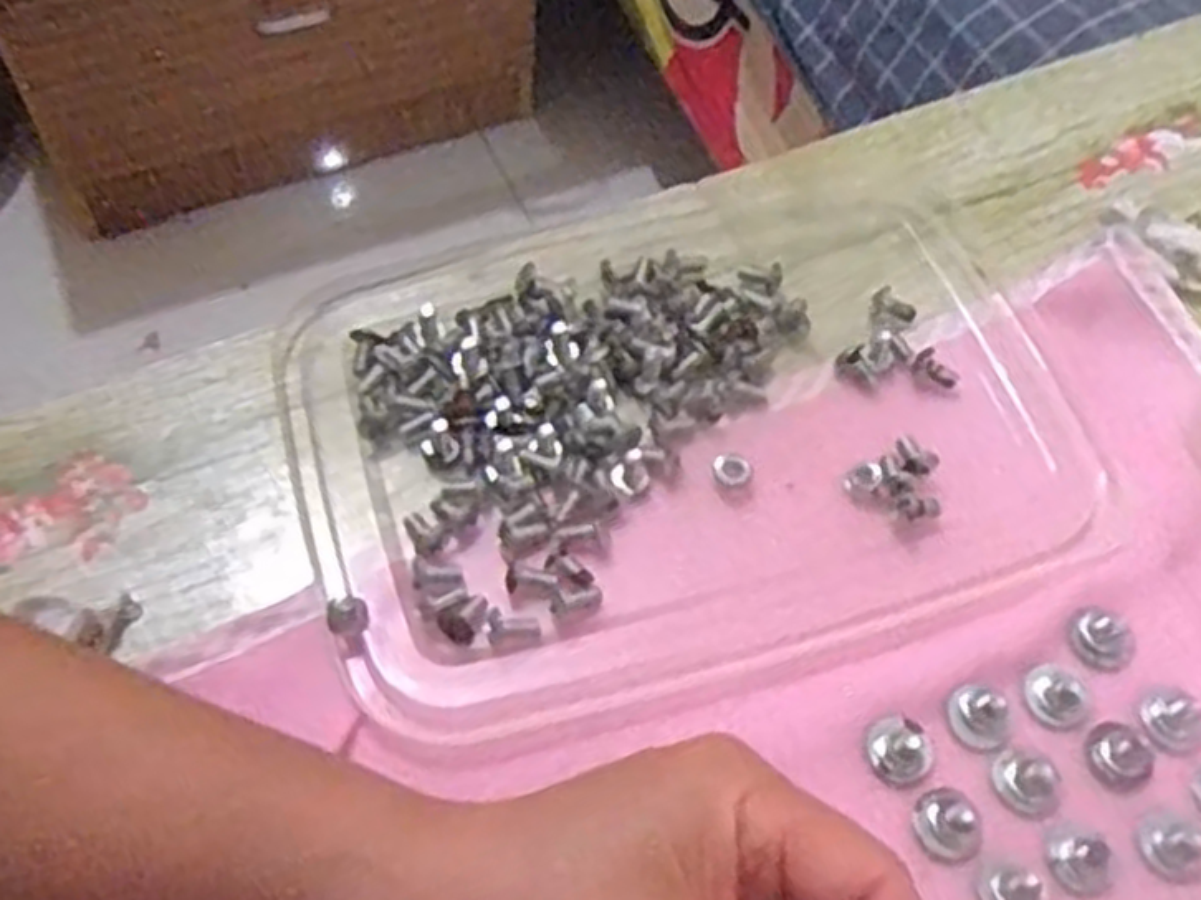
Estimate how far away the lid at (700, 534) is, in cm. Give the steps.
Edge pixels: (308, 556), (1038, 352)
True size: about 24.1 cm
Size in pixels = sqrt((1038 - 308)^2 + (556 - 352)^2) = 758 px
Focal length: about 1180 px
Distance = focal length * true size / size in pixels = 1180 * 24.1 / 758 = 37.5 cm
